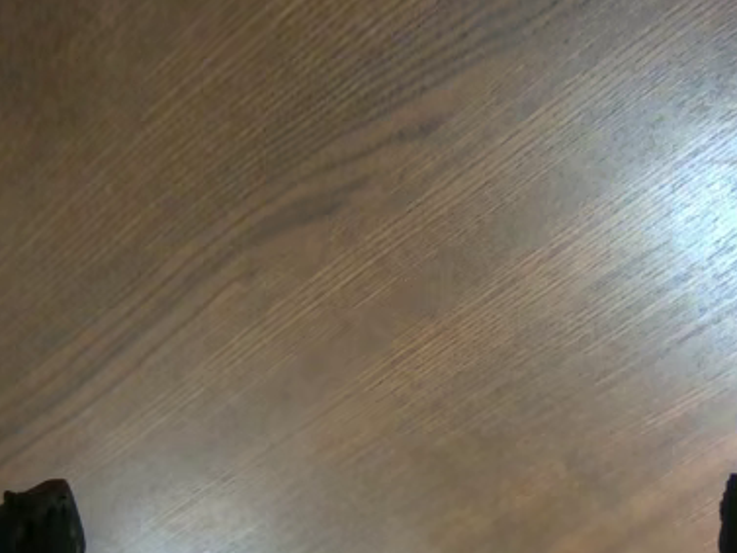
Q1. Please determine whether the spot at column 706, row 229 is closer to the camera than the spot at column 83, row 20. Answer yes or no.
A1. No

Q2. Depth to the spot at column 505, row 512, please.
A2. 12.9 in

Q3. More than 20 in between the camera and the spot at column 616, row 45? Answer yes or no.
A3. No

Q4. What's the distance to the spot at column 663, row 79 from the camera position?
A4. 9.5 in

